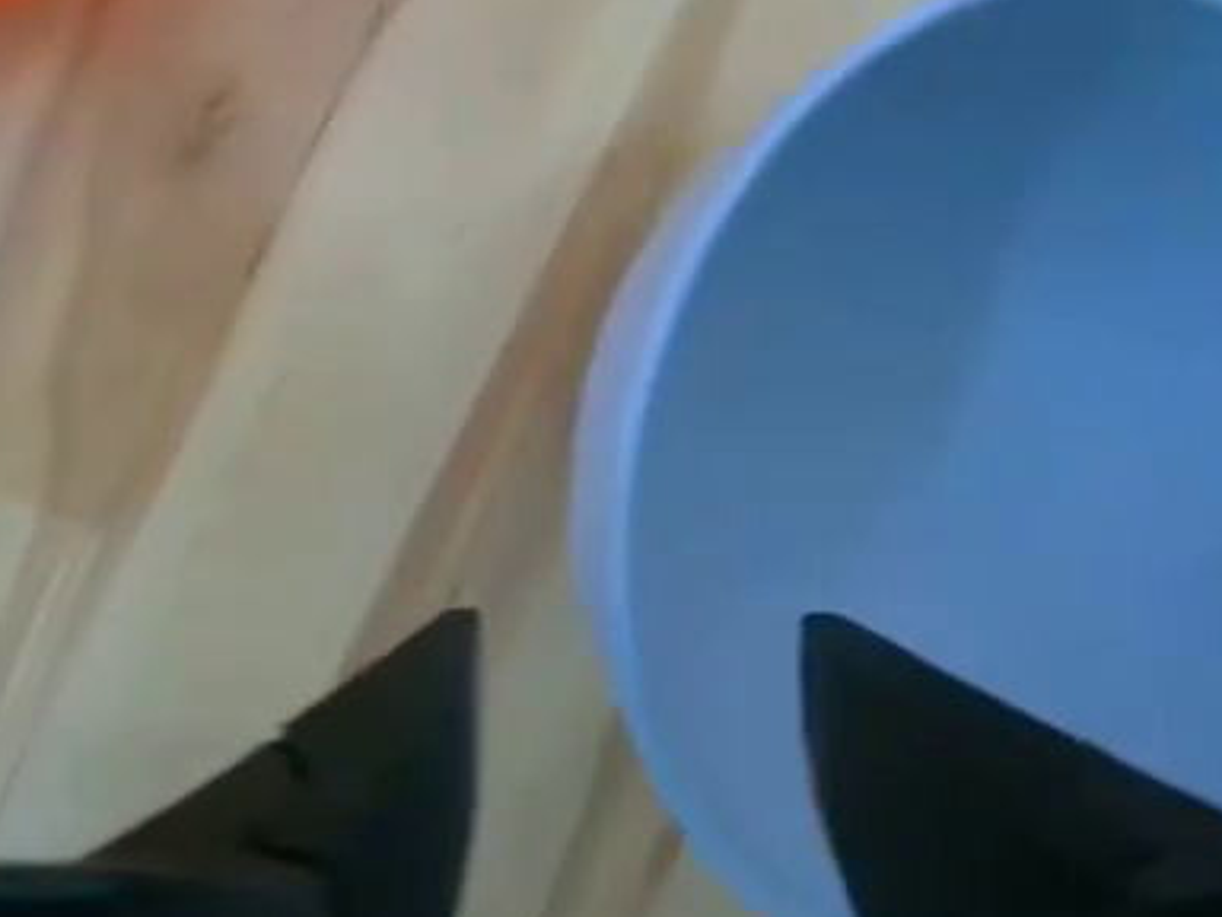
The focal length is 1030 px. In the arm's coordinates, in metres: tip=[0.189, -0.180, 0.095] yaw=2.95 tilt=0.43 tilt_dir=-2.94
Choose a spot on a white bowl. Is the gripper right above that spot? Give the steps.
White bowl: at (1010, 383)
Going straight down, the gripper lands at: (406, 488)
Offset right in the image ≈ 0.112 m
Offset up in the image ≈ 0.019 m
Image right, in the arm's axes = (cos(yaw), sin(yaw)) = (cos(2.95), sin(2.95)) = (-0.982, 0.190)
Image up, in the arm's axes = (-sin(yaw), cos(yaw)) = (-0.190, -0.982)
Move = offset right × image right + offset up × image up = 0.112 × (-0.982, 0.190) + 0.019 × (-0.190, -0.982) = (-0.114, 0.003) m
Target = tip + move = (0.189, -0.180) + (-0.114, 0.003) = (0.075, -0.177) m
Length of the move = √((-0.114)² + 0.003²) = 0.114 m
Lined up (within 0.02 m)? 0.114 ≥ 0.02, so no
